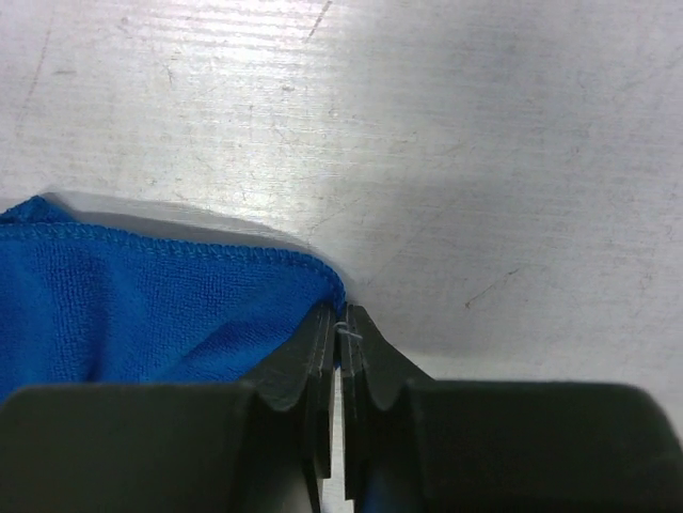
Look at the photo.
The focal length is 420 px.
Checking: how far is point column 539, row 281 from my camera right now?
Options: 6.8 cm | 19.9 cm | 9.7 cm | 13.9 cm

13.9 cm

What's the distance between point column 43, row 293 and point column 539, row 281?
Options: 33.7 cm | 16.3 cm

16.3 cm

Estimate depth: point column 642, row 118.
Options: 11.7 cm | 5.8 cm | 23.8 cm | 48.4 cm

11.7 cm

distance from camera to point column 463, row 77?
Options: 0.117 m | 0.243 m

0.117 m

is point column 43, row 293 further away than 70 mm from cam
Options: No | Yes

Yes

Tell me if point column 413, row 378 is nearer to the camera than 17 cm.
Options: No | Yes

Yes

